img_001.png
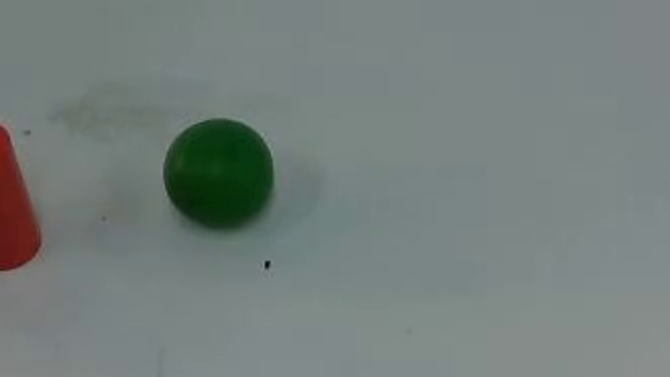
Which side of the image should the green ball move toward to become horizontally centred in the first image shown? Right.
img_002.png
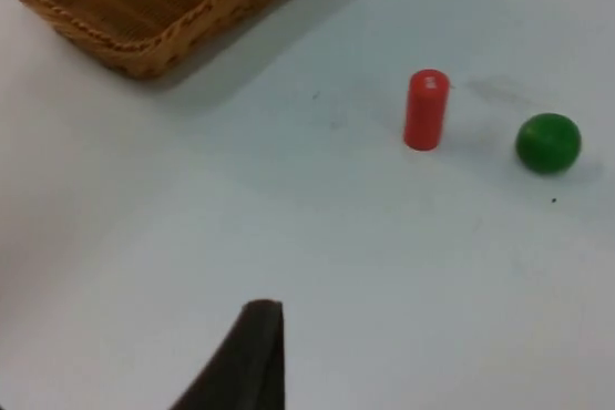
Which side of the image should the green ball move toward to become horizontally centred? Left.
